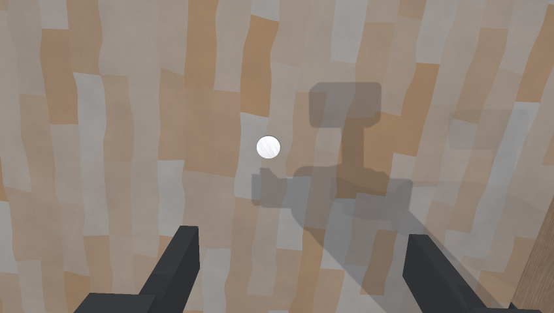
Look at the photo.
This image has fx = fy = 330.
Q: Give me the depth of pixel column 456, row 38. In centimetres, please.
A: 23.7
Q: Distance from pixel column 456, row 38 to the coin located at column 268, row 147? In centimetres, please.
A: 15.7
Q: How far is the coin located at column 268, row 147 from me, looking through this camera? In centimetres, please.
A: 25.9
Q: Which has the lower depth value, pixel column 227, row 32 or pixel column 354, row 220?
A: pixel column 227, row 32
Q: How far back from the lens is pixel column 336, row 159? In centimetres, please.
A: 26.4
